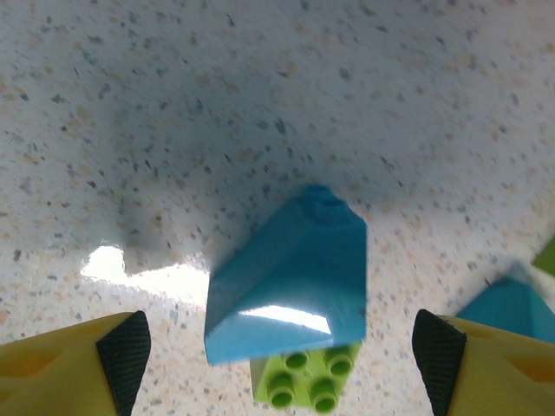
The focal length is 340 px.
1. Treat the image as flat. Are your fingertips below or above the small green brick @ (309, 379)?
Above
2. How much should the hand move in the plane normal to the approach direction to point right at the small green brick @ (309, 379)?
Right 1.0 centimeters, down 3.5 centimeters
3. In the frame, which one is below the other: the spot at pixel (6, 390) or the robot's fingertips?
The spot at pixel (6, 390)
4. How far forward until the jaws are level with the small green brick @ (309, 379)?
Approximately 1.1 centimeters
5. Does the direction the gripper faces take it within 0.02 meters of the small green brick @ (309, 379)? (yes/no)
No
